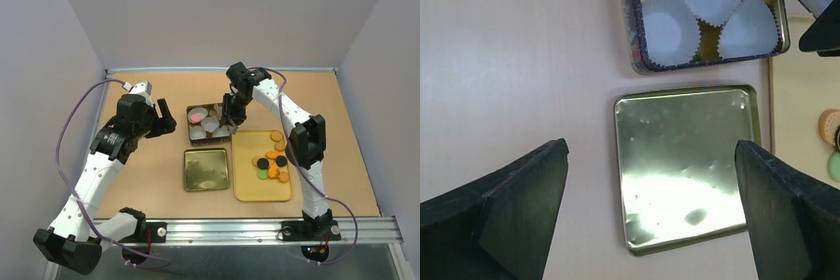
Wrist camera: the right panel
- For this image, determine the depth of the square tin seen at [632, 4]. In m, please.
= 0.353
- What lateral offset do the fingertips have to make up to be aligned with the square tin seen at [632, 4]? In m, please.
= left 0.025
